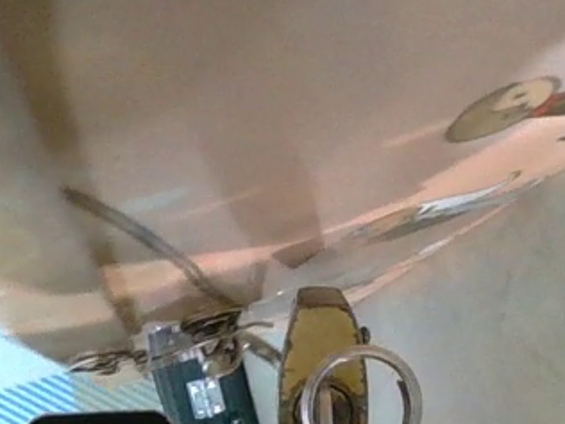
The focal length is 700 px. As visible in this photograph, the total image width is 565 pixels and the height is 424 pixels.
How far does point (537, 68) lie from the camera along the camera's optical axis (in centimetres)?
6.6

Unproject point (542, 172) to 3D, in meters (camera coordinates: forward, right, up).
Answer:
(0.108, 0.041, 0.006)

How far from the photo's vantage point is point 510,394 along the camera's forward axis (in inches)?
5.66

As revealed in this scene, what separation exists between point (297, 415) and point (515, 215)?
5.6 cm

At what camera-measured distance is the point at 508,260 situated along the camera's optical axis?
0.132 meters

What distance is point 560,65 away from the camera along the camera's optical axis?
0.219 ft

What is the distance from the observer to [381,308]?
0.210 metres

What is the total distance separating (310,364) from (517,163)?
0.139ft

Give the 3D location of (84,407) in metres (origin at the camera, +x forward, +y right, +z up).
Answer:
(0.760, -0.213, -0.212)

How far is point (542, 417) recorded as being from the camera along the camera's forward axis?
0.133 metres

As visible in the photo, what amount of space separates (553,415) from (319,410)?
59 mm

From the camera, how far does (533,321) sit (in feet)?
0.421

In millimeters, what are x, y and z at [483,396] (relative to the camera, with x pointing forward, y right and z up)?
(156, 46, -42)

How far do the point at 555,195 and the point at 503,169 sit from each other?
19mm

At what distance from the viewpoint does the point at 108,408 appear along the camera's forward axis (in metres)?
0.761

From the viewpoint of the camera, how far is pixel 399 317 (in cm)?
19.6
